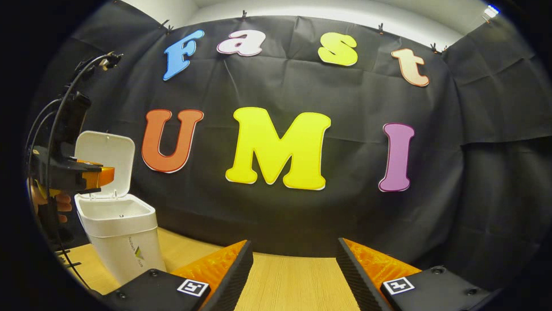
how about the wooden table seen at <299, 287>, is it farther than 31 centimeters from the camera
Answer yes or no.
yes
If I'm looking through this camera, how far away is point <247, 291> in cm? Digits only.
40
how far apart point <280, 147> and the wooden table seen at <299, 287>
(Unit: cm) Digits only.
58
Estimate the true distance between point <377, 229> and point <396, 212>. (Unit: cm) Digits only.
12
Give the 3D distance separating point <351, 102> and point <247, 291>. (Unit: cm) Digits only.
87
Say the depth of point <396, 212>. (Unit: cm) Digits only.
61
